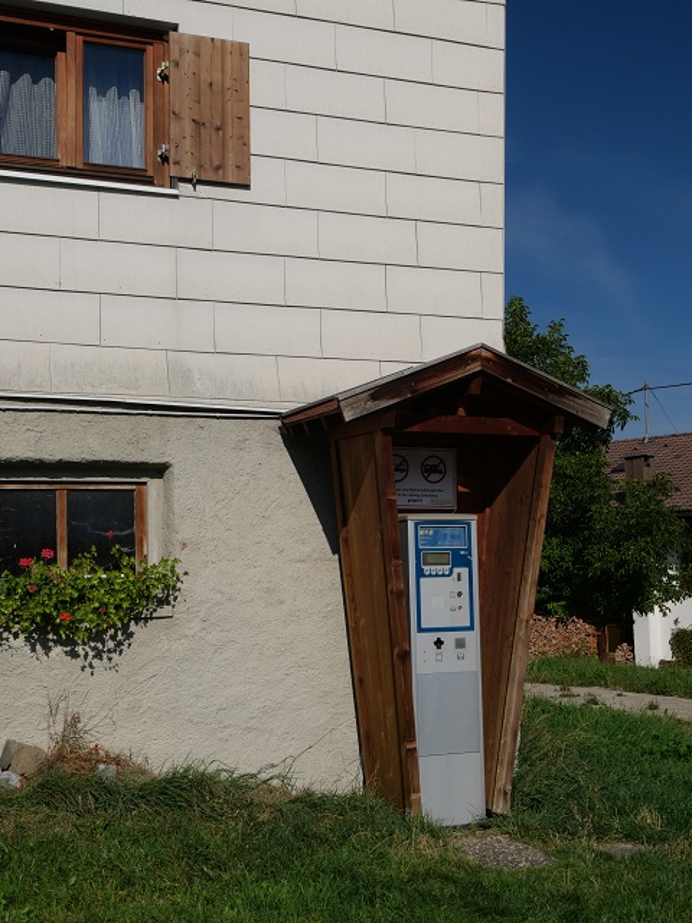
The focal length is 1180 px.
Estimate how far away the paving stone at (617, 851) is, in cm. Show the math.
Endpoints: (596, 848), (643, 850)
Actual span ≈ 28.7 cm
Span in pixels = √((643 − 596)² + (850 − 848)²) = 47 px
Distance from the camera = focal length × actual span / span in pixels = 1180 × 28.7 / 47 = 720.6 cm
